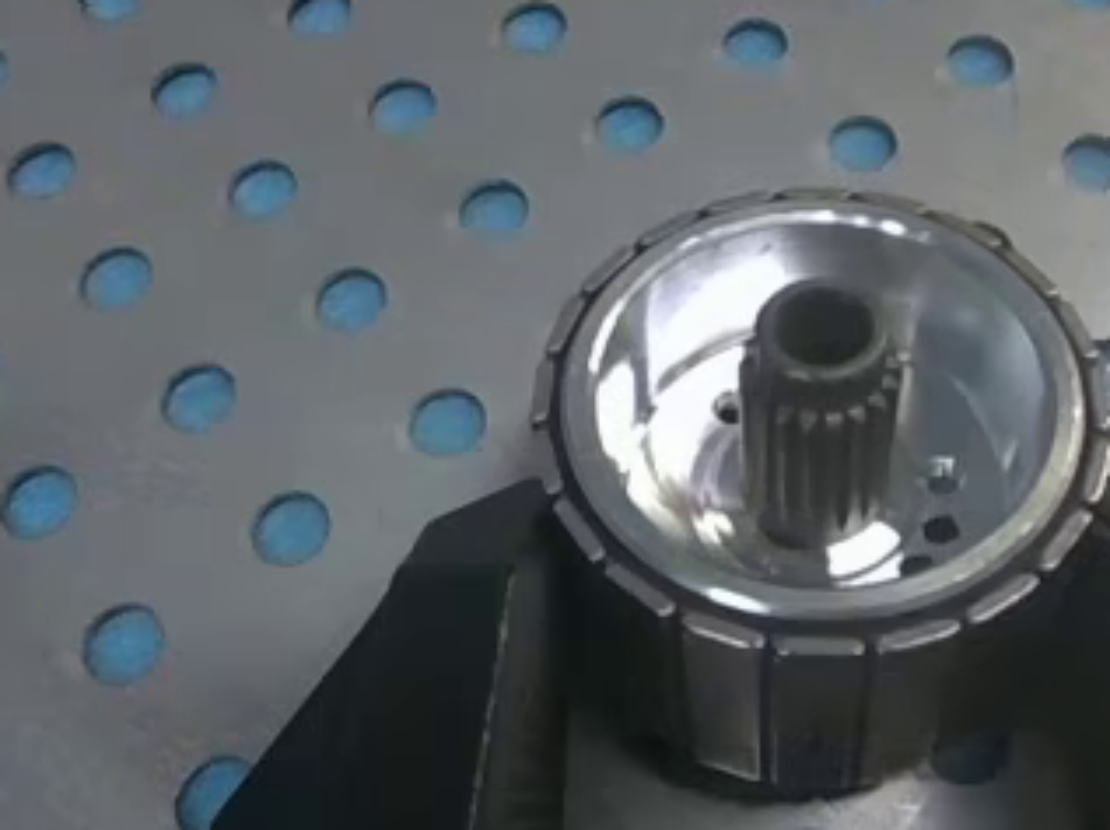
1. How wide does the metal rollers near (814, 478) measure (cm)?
Roughly 3.8 cm
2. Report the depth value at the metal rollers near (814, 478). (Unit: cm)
Roughly 9.1 cm
